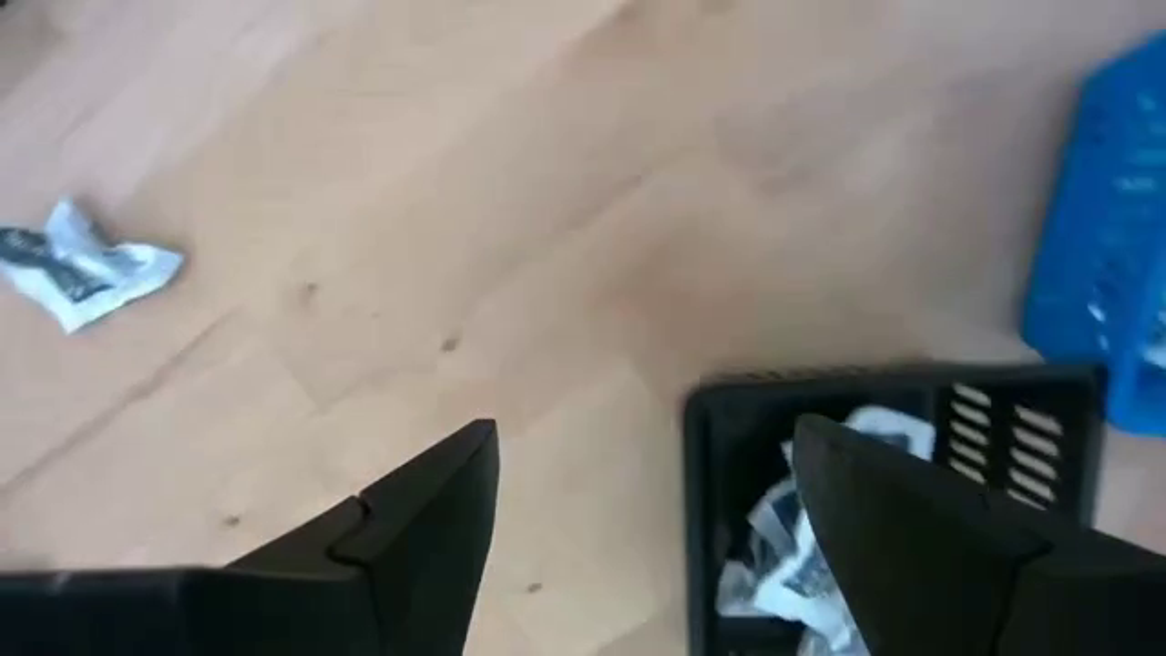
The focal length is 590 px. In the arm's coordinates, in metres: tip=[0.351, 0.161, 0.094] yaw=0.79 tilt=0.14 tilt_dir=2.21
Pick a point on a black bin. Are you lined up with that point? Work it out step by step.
Black bin: at (1013, 416)
Going straight down, the gripper lands at: (612, 331)
Error right in the picture ~ 0.119 m
Error up in the picture ~ -0.020 m
Picture right, in the arm's axes = (cos(yaw), sin(yaw)) = (cos(0.79), sin(0.79)) = (0.704, 0.710)
Picture up, in the arm's axes = (-sin(yaw), cos(yaw)) = (-0.710, 0.704)
Move = error right * picture right + error up * picture up = 0.119 * (0.704, 0.710) + (-0.020) * (-0.710, 0.704) = (0.098, 0.070) m
New position = tip + move = (0.351, 0.161) + (0.098, 0.070) = (0.449, 0.231) m
Length of the move = sqrt(0.098**2 + 0.070**2) = 0.120 m
Lined up (within 0.02 m)? 0.120 >= 0.02, so no
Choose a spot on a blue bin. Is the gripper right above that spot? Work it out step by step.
Blue bin: at (1099, 270)
Going straight down, the gripper lands at: (612, 331)
Error right in the picture ~ 0.133 m
Error up in the picture ~ 0.025 m
Picture right, in the arm's axes = (cos(yaw), sin(yaw)) = (cos(0.79), sin(0.79)) = (0.704, 0.710)
Picture up, in the arm's axes = (-sin(yaw), cos(yaw)) = (-0.710, 0.704)
Move = error right * picture right + error up * picture up = 0.133 * (0.704, 0.710) + 0.025 * (-0.710, 0.704) = (0.076, 0.112) m
New position = tip + move = (0.351, 0.161) + (0.076, 0.112) = (0.427, 0.273) m
Length of the move = sqrt(0.076**2 + 0.112**2) = 0.135 m
Lined up (within 0.02 m)? 0.135 >= 0.02, so no
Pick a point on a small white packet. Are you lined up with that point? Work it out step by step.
Small white packet: at (82, 276)
Going straight down, the gripper lands at: (612, 331)
Error right in the picture ~ -0.177 m
Error up in the picture ~ 0.020 m
Picture right, in the arm's axes = (cos(yaw), sin(yaw)) = (cos(0.79), sin(0.79)) = (0.704, 0.710)
Picture up, in the arm's axes = (-sin(yaw), cos(yaw)) = (-0.710, 0.704)
Move = error right * picture right + error up * picture up = -0.177 * (0.704, 0.710) + 0.020 * (-0.710, 0.704) = (-0.139, -0.112) m
New position = tip + move = (0.351, 0.161) + (-0.139, -0.112) = (0.212, 0.049) m
Length of the move = sqrt((-0.139)**2 + (-0.112)**2) = 0.179 m
Lined up (within 0.02 m)? 0.179 >= 0.02, so no
